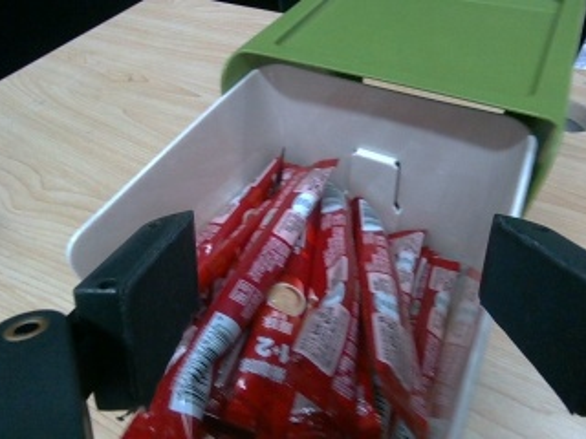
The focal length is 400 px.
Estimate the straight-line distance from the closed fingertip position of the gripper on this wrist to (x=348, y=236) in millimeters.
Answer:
65

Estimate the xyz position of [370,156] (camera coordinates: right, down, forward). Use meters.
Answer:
(0.040, -0.033, 0.206)

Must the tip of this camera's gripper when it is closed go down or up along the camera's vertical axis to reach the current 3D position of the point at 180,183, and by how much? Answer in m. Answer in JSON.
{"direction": "up", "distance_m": 0.022}

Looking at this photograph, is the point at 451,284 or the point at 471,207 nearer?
the point at 471,207

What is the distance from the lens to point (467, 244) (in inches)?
8.37

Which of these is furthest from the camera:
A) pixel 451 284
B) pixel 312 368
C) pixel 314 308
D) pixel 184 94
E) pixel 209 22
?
pixel 209 22

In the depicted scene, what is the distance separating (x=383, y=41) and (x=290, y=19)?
51 mm

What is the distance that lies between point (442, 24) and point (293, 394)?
0.605 ft

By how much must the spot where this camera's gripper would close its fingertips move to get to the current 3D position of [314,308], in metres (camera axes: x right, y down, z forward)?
(-0.003, 0.025, 0.029)

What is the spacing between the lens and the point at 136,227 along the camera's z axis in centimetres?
16.3

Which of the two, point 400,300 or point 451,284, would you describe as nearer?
point 400,300

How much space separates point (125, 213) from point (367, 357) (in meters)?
0.105

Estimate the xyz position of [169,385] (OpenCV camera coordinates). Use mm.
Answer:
(-38, 51, 122)

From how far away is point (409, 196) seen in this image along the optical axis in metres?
0.215

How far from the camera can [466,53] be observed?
0.177 metres

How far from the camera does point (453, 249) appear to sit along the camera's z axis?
0.223 metres

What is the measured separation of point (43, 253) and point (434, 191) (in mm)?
266

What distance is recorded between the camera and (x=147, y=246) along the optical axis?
0.080m

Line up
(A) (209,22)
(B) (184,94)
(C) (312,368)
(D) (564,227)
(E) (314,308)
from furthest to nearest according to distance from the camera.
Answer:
(A) (209,22) > (B) (184,94) > (D) (564,227) > (E) (314,308) > (C) (312,368)

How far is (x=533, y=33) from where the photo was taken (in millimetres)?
184

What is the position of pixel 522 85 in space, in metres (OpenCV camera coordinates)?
(0.092, -0.054, 0.157)

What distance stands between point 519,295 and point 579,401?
22 millimetres

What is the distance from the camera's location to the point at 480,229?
193 mm

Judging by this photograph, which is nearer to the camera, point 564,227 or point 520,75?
point 520,75

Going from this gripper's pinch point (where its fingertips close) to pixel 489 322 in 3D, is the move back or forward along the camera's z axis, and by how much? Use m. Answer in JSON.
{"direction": "back", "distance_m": 0.022}

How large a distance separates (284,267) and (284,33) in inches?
4.56

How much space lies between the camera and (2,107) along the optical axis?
413mm
